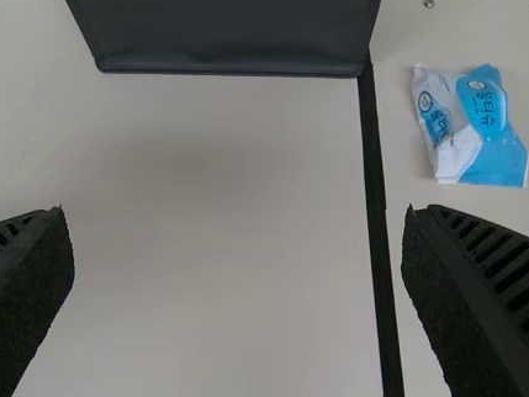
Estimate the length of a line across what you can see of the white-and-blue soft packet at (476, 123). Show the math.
Actual span ≈ 7.9 cm
Endpoints: (425, 138), (507, 115)
Span in the image = √((507 - 425)² + (138 - 115)²) = 85 px
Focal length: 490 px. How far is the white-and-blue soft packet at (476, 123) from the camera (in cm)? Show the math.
Distance from the camera = focal length · actual span / span in the image = 490 · 7.9 / 85 = 45.5 cm
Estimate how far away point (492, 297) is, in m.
0.081
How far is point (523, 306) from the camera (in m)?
0.081
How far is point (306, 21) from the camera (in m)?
0.469
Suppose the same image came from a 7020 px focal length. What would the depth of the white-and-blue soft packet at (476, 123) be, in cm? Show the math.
Distance from the camera = focal length · actual span / span in the image = 7020 · 7.9 / 85 = 652.4 cm
